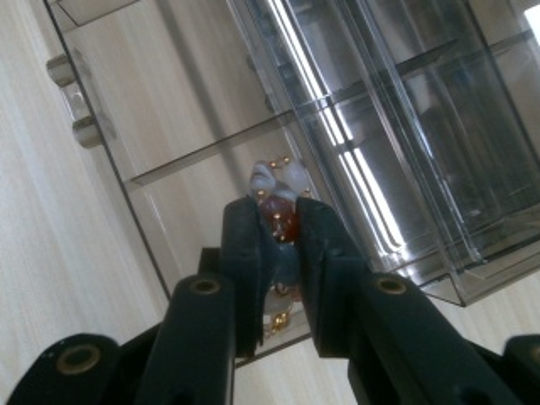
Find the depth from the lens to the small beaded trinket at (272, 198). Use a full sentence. The camera is 0.097 meters from the small beaded trinket at (272, 198).
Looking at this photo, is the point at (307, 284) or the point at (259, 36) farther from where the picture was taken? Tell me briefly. The point at (259, 36), by depth.
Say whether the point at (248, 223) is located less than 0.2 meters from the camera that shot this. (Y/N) Y
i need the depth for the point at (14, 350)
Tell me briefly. It's about 0.196 meters away.
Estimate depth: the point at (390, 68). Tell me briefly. Approximately 0.119 meters.
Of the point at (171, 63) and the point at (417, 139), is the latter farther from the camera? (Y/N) N
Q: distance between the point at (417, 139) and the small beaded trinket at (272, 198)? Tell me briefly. Approximately 0.054 meters.
